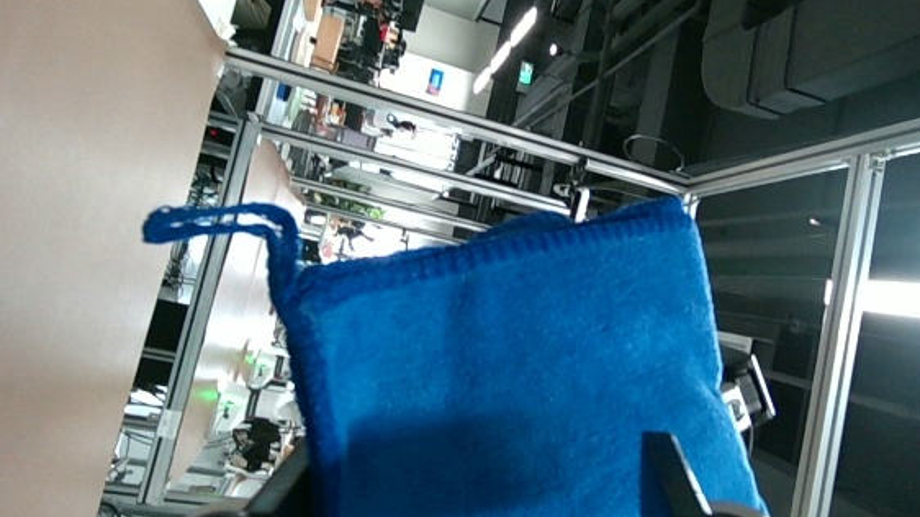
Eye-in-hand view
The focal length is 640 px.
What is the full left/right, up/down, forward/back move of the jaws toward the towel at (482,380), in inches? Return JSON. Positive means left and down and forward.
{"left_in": 0.0, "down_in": -1.3, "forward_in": -0.7}
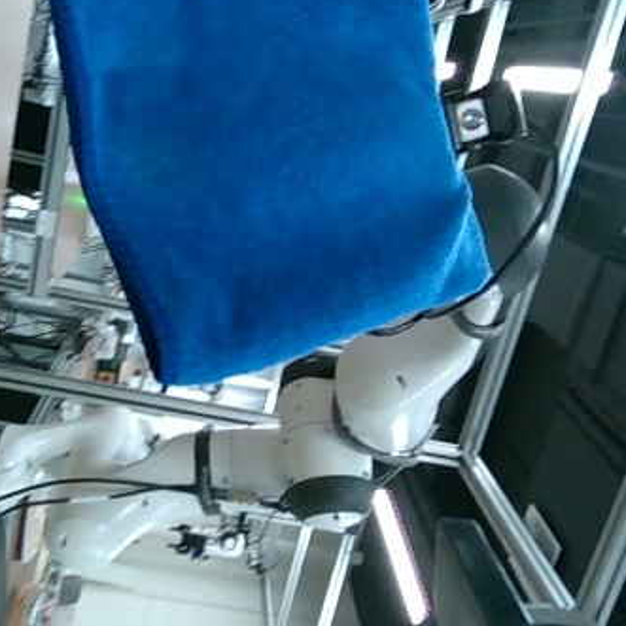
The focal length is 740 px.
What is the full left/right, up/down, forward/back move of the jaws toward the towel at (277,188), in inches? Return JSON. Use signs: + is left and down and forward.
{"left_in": -0.5, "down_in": -3.4, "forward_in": 2.5}
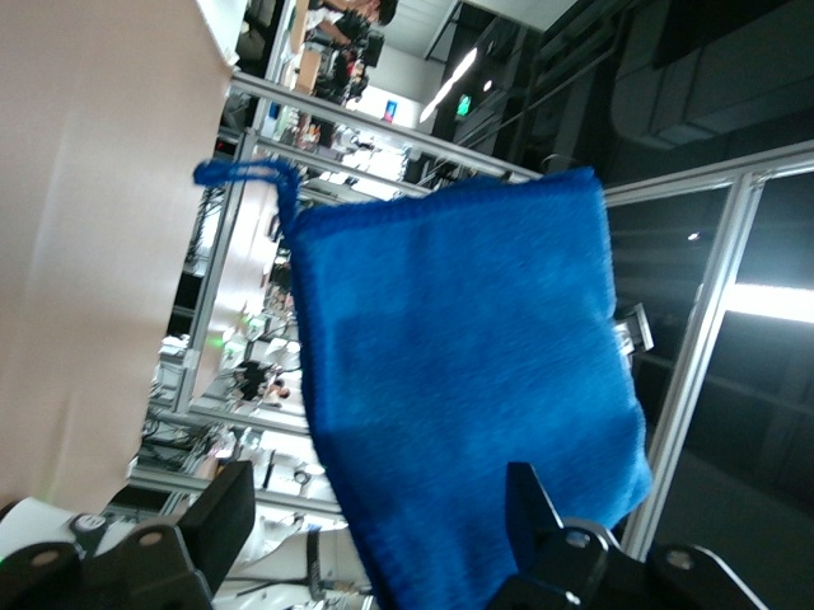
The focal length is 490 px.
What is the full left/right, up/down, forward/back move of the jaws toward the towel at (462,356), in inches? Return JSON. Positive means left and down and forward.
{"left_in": -1.1, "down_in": -1.7, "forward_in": 0.7}
